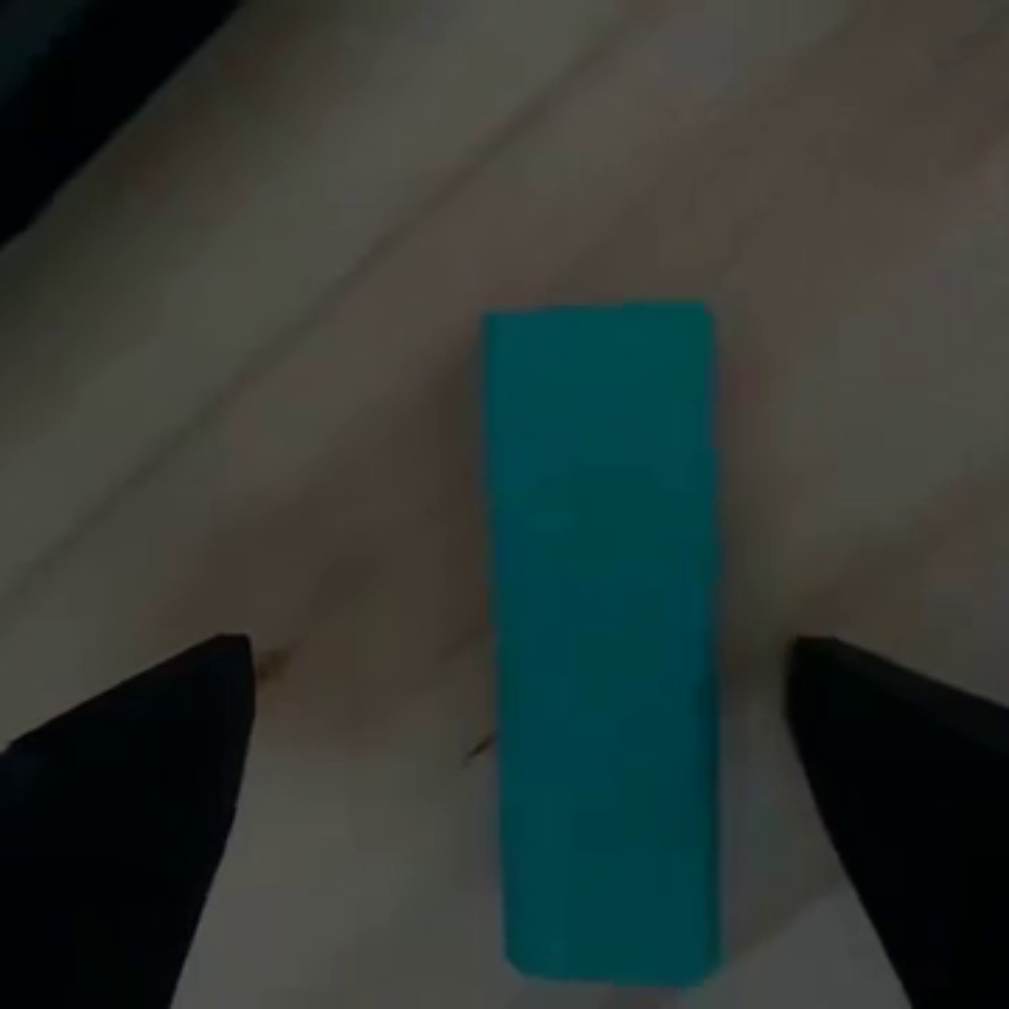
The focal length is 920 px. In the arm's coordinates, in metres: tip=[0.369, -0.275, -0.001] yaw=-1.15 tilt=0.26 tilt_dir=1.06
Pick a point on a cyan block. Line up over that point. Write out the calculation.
Cyan block: at (598, 632)
Spot straight below the gripper: (530, 663)
Error right in the image ≈ 0.007 m
Error up in the image ≈ 0.007 m
Image right, in the arm's axes = (cos(yaw), sin(yaw)) = (cos(-1.15), sin(-1.15)) = (0.408, -0.913)
Image up, in the arm's axes = (-sin(yaw), cos(yaw)) = (0.913, 0.408)
Move = error right × image right + error up × image up = 0.007 × (0.408, -0.913) + 0.007 × (0.913, 0.408) = (0.009, -0.004) m
New position = tip + move = (0.369, -0.275) + (0.009, -0.004) = (0.378, -0.279) m
Distance to move = √(0.009² + (-0.004)²) = 0.010 m
Lined up before the move (within 0.02 m)? 0.010 < 0.02, so yes
